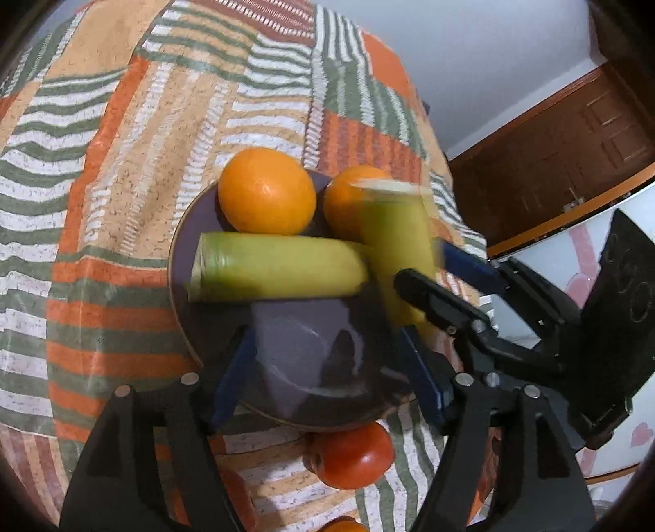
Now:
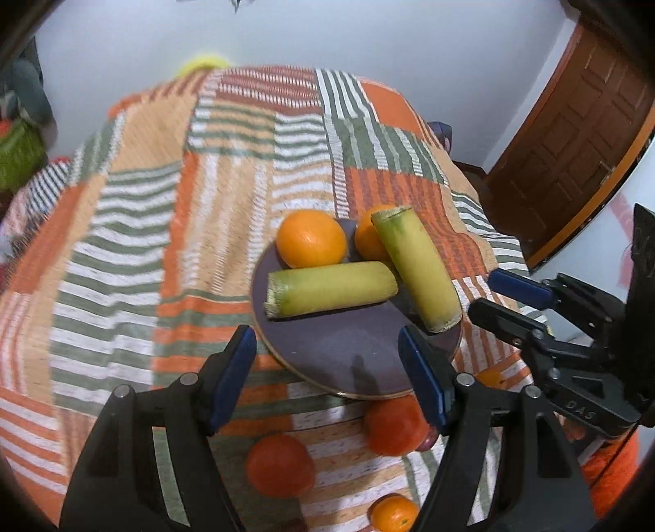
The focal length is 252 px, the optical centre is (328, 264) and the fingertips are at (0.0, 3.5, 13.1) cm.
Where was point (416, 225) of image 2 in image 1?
[422, 214]
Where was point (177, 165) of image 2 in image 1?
[120, 72]
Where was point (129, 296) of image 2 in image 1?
[26, 248]
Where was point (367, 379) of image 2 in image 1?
[314, 398]
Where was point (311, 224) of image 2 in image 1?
[273, 171]
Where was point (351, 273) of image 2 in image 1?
[320, 254]
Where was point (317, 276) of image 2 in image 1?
[271, 249]
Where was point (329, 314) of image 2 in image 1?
[276, 305]
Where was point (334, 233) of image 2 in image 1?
[301, 189]
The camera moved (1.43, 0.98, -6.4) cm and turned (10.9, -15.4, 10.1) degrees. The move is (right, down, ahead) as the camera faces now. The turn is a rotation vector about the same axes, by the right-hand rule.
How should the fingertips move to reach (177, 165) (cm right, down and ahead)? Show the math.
In image 1: (120, 72)
Lens distortion: too large to triangulate
Depth by eye ≈ 24.7 cm
Right of the camera ≈ -18.2 cm
Down from the camera ≈ -11.8 cm
From the fingertips = (right, down, depth) − fingertips = (-18.2, -11.8, 24.7) − (0.0, 3.5, 13.1) = (-18.2, -15.3, 11.6) cm
If I closed now, would that point be between the fingertips? no
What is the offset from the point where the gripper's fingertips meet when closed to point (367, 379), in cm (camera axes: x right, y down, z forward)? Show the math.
In image 1: (314, 398)
Lens distortion: large, but it has little effect on this depth
Without the rotation = (314, 398) rotated by (-10.9, 15.4, -10.1) degrees = (418, 468)
Shift in y = 468 − 379 = 89 px
Pixels from centre = 468 − 264 = 204 px
Depth = (focal length × move down − pixels from centre × move ahead) / shift = (252 × 0.98 − 204 × (-6.4)) / 89 = (246.96 − (-1305.6)) / 89 = 1552.56 / 89 = 17.4 cm
Right of the camera ≈ 2.9 cm
Down from the camera ≈ 8.7 cm
From the fingertips = (right, down, depth) − fingertips = (2.9, 8.7, 17.4) − (0.0, 3.5, 13.1) = (2.9, 5.2, 4.3) cm
If I closed now, would that point be between the fingertips? no
